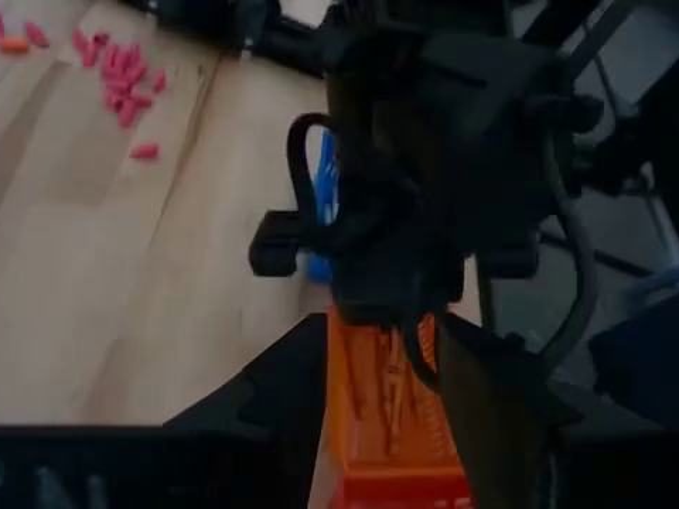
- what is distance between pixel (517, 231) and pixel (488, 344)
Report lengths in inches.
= 4.5
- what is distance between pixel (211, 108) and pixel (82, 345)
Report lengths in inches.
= 11.0
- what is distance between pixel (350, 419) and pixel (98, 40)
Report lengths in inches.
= 17.9
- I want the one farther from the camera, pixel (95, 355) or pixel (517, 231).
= pixel (95, 355)
